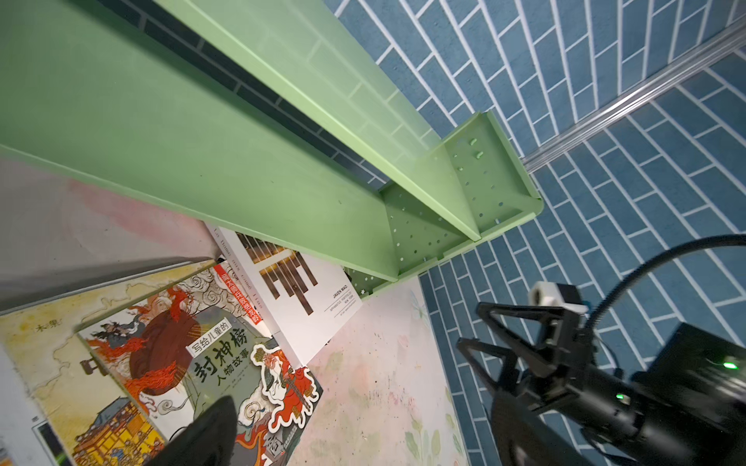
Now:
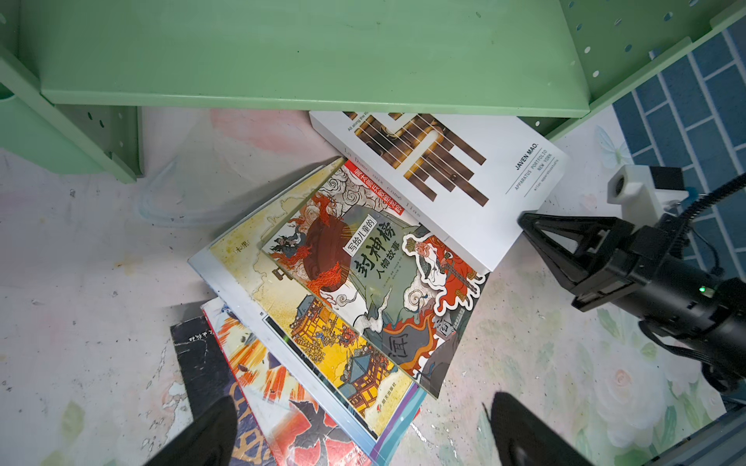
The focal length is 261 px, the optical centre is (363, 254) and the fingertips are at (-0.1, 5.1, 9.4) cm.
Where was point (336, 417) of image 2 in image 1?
out of view
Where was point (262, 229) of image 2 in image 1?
[89, 310]
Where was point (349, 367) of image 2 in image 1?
out of view
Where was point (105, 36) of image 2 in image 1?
out of view
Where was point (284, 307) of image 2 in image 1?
[78, 411]
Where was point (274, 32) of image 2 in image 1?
[185, 154]
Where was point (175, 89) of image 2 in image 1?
[60, 157]
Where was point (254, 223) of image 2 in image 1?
[80, 301]
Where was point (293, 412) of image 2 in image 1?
out of view
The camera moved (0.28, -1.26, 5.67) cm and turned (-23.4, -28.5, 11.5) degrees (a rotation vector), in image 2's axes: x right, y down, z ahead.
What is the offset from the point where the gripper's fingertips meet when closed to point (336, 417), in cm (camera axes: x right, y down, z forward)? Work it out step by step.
Match in image 1: out of view, so can't triangulate
Depth by eye ≈ 24.6 cm
Right of the camera ≈ -2.5 cm
Down from the camera ≈ 14.3 cm
From the fingertips = (right, down, depth) - fingertips = (-2.5, 14.3, 24.6) - (-0.1, 5.1, 9.4) = (-2.4, 9.2, 15.2) cm
Between the fingers? no
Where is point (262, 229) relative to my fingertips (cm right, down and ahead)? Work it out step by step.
Match in image 1: (89, 310)
Lens distortion: small, but non-square pixels can throw off triangulation
Depth by eye ≈ 26.1 cm
Right of the camera ≈ -10.0 cm
Down from the camera ≈ -2.3 cm
From the fingertips = (right, down, depth) - fingertips = (-10.0, -2.3, 26.1) - (-0.1, 5.1, 9.4) = (-9.9, -7.4, 16.7) cm
Between the fingers? no
